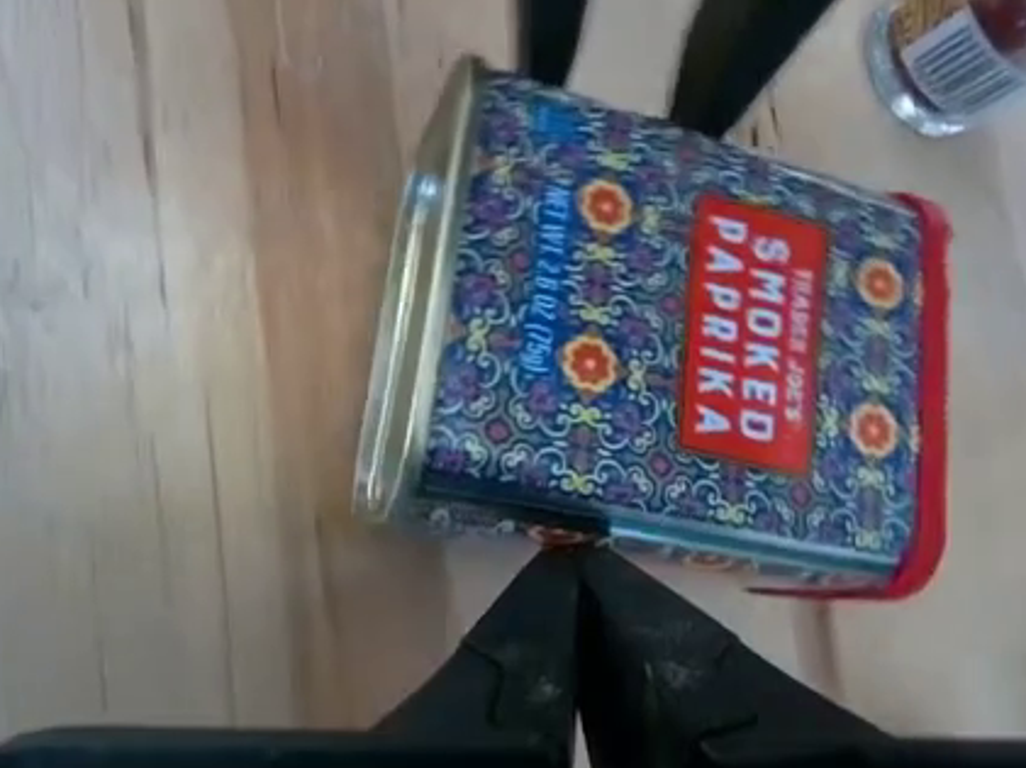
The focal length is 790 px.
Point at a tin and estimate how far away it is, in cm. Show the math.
Pixel: (661, 359)
Opposite edges: (639, 550), (712, 142)
Size in pixels = √((712 - 639)² + (550 - 142)²) = 414 px
True size ≈ 5.6 cm
Depth = focal length × true size / size in pixels = 790 × 5.6 / 414 = 10.7 cm
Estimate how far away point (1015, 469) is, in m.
0.211
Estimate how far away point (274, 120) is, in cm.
14.5
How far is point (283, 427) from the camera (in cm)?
13.6
